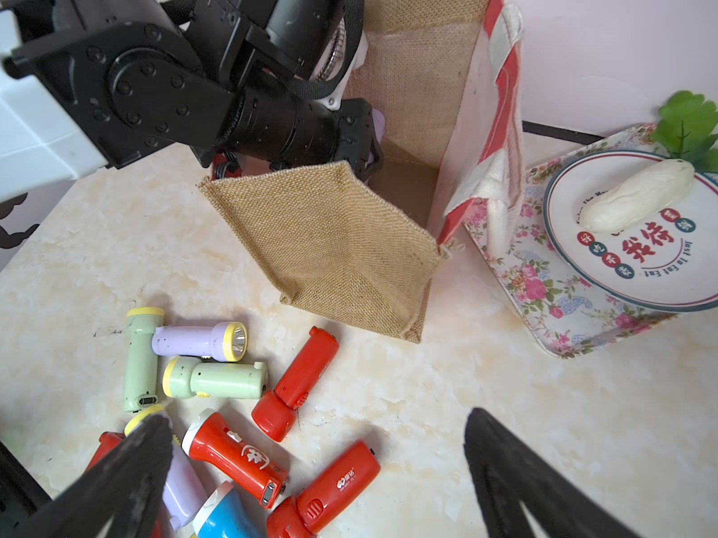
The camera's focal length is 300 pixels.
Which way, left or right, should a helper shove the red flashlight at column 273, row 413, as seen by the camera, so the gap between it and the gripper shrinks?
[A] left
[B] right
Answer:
[B] right
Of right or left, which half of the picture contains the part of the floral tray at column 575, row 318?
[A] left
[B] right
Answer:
[B] right
